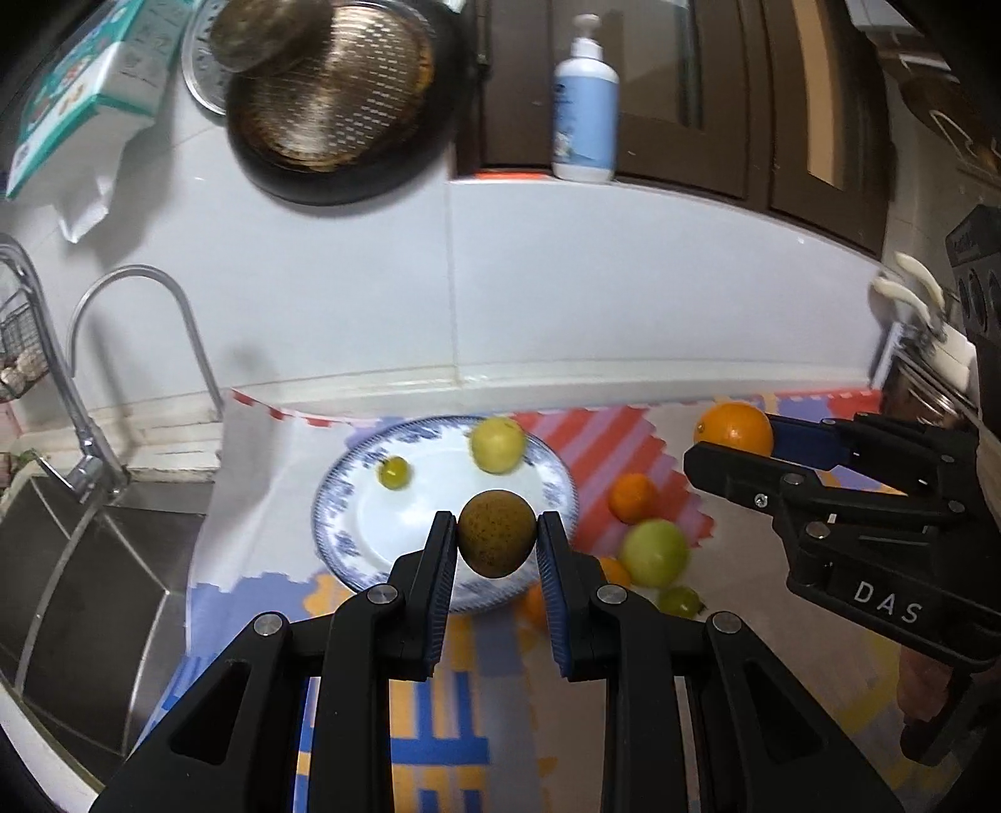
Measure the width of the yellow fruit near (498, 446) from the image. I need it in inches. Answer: It's about 1.9 inches across.
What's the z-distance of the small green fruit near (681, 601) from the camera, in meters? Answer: That's 0.208 meters.
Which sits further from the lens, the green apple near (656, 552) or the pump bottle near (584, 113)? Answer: The pump bottle is further away.
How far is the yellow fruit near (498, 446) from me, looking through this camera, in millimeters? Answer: 319 millimeters, roughly.
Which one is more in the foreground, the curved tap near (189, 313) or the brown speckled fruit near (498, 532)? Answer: The brown speckled fruit sits closer.
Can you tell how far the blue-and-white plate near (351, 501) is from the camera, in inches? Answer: Approximately 12.1 inches.
